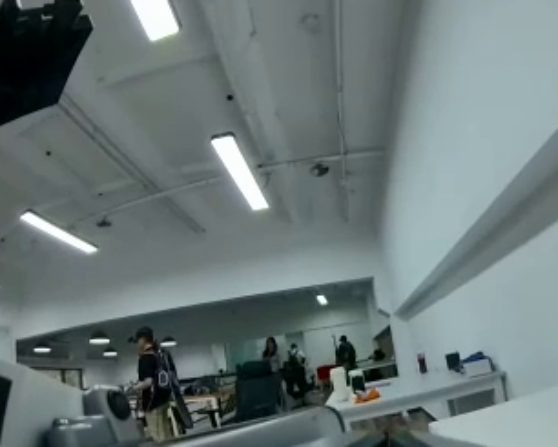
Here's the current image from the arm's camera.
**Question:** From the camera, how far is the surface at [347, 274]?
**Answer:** 410.1 cm.

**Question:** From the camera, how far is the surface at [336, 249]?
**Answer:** 434.4 cm.

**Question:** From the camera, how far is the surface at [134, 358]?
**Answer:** 502.7 cm.

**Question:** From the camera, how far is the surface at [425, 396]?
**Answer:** 103.2 cm.

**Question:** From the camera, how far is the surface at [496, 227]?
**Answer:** 105.9 cm.

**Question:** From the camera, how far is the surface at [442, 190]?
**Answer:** 141.0 cm.

